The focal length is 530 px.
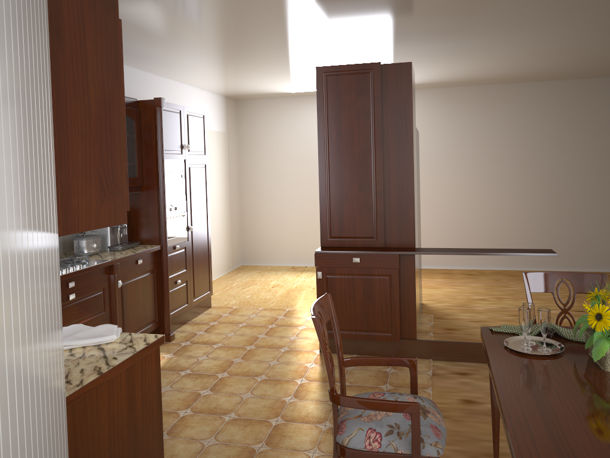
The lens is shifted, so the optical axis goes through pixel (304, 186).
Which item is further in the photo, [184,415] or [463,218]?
[463,218]

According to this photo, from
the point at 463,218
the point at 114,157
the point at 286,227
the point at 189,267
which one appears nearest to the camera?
the point at 114,157

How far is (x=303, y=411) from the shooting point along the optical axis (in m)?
3.09

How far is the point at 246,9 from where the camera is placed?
337 centimetres

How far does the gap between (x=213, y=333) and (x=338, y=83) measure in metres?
2.39

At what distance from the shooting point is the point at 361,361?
6.71 ft

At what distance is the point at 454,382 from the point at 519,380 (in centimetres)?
198

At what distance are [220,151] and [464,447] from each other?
522cm

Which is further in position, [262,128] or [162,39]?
[262,128]

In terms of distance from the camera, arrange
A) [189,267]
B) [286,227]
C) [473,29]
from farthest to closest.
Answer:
1. [286,227]
2. [189,267]
3. [473,29]

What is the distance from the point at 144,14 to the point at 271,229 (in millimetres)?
4735

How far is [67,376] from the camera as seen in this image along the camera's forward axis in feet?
5.30

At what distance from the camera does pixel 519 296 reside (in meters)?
5.61

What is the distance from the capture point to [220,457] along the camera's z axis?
8.59 feet

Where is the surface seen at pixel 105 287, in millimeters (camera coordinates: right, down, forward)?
(-1399, 708, 3697)

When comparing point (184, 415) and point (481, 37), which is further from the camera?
point (481, 37)

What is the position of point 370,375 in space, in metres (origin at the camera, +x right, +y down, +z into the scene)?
(0.44, 1.28, 3.59)

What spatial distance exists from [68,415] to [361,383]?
2.33m

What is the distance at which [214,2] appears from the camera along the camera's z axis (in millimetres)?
3191

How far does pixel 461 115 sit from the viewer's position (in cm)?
705

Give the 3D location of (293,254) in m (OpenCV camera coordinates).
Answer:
(-0.17, 1.00, 7.70)

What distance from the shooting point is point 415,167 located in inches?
167

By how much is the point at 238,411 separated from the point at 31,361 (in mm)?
2376
